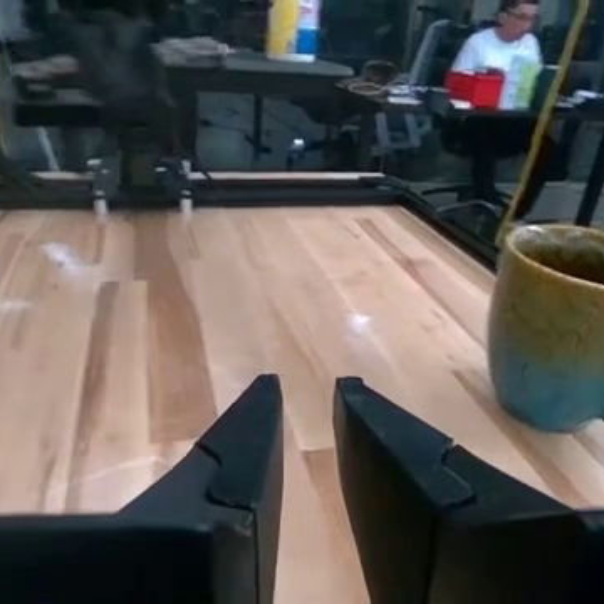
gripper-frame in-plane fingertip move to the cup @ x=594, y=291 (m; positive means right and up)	(0.164, -0.037)
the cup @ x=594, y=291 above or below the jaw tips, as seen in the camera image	above
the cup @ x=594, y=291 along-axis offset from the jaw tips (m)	0.173
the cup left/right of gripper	right
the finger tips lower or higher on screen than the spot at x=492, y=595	higher
